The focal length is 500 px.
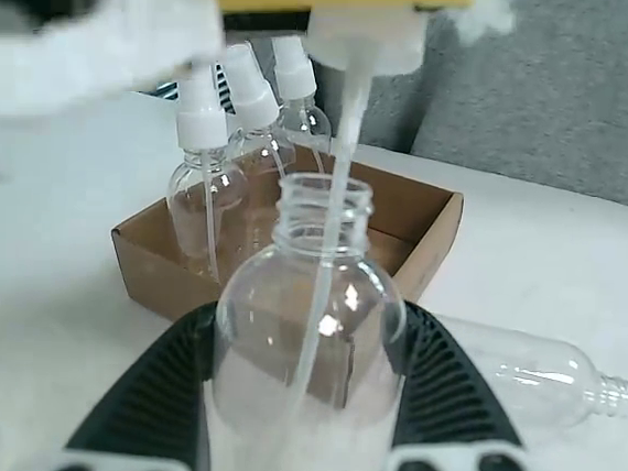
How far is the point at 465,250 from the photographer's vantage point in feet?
1.17

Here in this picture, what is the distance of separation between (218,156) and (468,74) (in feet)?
0.80

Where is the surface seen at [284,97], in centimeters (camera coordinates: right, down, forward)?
(-1.7, -7.9, 28.6)

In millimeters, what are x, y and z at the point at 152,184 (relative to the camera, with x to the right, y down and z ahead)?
(-139, -44, 432)

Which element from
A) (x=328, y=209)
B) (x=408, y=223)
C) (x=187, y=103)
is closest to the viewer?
(x=328, y=209)

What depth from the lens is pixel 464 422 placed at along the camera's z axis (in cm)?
8.5

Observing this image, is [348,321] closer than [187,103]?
Yes

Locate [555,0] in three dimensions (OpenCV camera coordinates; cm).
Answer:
(16.5, -16.1, 33.9)

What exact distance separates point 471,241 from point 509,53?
0.14 meters

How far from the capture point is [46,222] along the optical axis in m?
0.38

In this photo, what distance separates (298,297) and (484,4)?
0.34 m

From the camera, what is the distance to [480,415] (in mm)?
86

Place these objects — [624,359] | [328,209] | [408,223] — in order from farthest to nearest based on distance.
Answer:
[408,223], [624,359], [328,209]

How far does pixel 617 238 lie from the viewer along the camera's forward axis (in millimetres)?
364

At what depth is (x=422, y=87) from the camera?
428 millimetres

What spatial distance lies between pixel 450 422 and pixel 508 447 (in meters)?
0.01

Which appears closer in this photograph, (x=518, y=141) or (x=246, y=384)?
(x=246, y=384)

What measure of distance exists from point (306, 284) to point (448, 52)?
34.3cm

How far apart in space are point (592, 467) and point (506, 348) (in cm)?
7.3

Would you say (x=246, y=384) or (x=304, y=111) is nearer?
(x=246, y=384)

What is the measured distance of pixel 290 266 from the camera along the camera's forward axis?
11.1cm

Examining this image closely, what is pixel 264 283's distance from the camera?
0.370 ft

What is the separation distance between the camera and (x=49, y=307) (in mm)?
312
